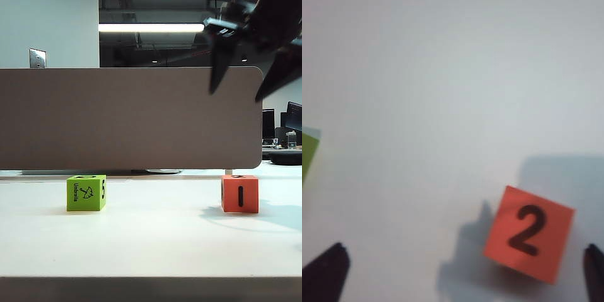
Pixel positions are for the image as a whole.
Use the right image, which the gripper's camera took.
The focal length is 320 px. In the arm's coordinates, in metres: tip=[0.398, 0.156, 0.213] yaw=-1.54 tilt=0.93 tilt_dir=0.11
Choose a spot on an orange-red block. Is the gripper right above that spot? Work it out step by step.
Orange-red block: at (529, 232)
Going straight down, the gripper lands at: (506, 257)
Gap right in the picture ≈ 0.015 m
Gap up in the picture ≈ 0.016 m
Picture right, in the arm's axes = (cos(yaw), sin(yaw)) = (cos(-1.54), sin(-1.54)) = (0.031, -1.000)
Picture up, in the arm's axes = (-sin(yaw), cos(yaw)) = (1.000, 0.031)
Move = gap right × picture right + gap up × picture up = 0.015 × (0.031, -1.000) + 0.016 × (1.000, 0.031) = (0.016, -0.015) m
Target = tip + move = (0.398, 0.156) + (0.016, -0.015) = (0.414, 0.141) m
Length of the move = √(0.016² + (-0.015)²) = 0.022 m
Lined up (within 0.02 m)? 0.022 ≥ 0.02, so no
